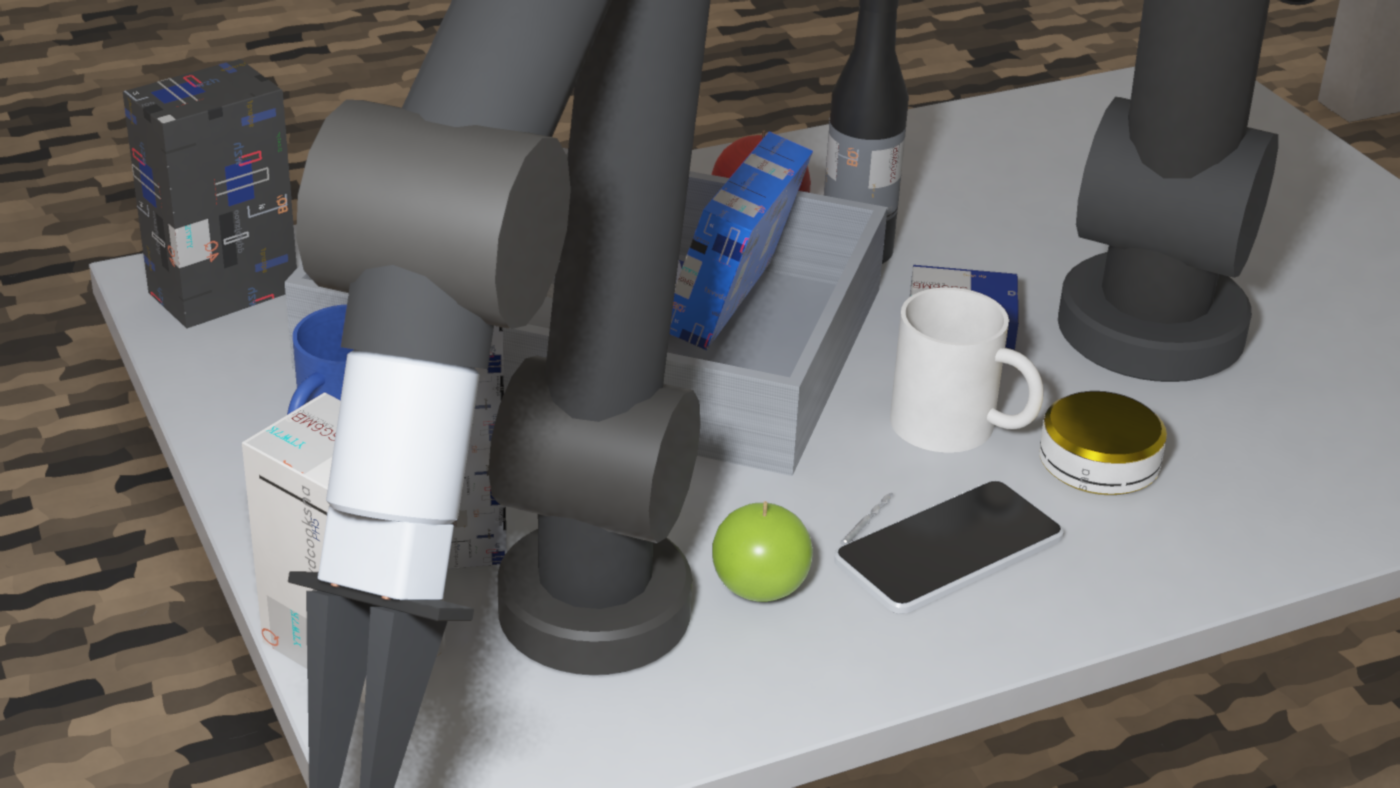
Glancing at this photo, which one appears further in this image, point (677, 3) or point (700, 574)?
point (700, 574)

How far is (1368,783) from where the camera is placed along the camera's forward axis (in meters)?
2.176

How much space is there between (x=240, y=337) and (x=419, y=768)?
0.481 m

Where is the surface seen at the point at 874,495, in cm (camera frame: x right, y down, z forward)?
(12.0, 7.0, 148.1)

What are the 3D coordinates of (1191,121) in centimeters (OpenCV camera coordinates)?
(34.3, -19.0, 150.6)

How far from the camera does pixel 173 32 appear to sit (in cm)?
349.2

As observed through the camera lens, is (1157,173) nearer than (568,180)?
No

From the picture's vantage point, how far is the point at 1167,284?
1.592 metres

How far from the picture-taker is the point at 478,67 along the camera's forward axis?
1018mm

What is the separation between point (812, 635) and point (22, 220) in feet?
6.415

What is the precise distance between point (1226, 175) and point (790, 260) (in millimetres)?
351

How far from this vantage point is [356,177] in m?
0.993

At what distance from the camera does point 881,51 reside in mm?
1637

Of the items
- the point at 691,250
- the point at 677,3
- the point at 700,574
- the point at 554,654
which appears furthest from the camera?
the point at 691,250

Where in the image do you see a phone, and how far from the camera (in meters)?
[947, 546], 1.425 meters

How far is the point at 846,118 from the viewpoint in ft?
5.447

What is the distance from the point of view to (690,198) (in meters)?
1.698

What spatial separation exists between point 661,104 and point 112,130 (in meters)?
2.207
